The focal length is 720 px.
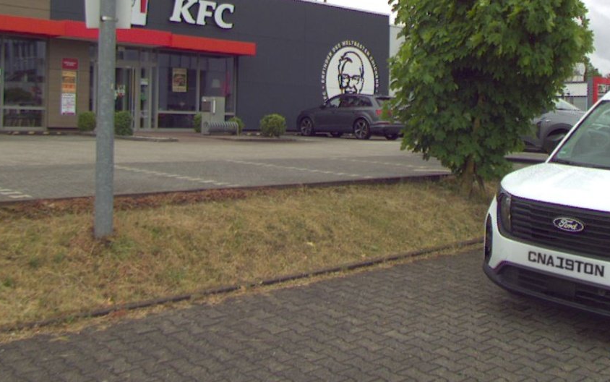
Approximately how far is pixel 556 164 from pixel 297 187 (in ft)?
10.2

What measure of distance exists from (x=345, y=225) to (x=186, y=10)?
68.5 ft

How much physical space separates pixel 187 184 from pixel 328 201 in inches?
64.2

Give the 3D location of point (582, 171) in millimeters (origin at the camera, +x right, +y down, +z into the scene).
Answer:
(2037, -139, 5312)

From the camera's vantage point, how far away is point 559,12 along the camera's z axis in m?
7.91

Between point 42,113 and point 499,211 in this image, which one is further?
point 42,113

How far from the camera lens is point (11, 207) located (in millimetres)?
5810

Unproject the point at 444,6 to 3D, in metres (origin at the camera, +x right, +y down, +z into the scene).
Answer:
(1.72, -2.18, 8.72)

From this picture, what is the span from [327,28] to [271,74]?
3856mm

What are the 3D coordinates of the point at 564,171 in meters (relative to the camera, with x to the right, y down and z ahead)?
(1.91, -0.14, 5.33)

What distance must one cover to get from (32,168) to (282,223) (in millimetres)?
4467

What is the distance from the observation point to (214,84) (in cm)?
2946

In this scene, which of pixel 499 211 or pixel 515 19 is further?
pixel 515 19

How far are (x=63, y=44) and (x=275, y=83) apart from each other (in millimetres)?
9371

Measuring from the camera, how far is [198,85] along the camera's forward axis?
33.9m

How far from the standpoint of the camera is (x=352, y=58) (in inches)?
1294

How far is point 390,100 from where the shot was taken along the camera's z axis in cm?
894

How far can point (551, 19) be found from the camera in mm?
7669

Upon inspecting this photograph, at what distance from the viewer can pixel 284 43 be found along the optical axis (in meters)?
30.0

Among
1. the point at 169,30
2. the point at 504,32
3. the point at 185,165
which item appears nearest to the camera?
the point at 504,32

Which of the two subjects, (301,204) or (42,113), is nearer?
(301,204)

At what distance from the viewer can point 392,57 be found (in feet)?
27.0

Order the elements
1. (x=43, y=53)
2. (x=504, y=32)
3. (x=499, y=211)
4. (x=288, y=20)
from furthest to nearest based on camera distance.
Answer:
1. (x=288, y=20)
2. (x=43, y=53)
3. (x=504, y=32)
4. (x=499, y=211)
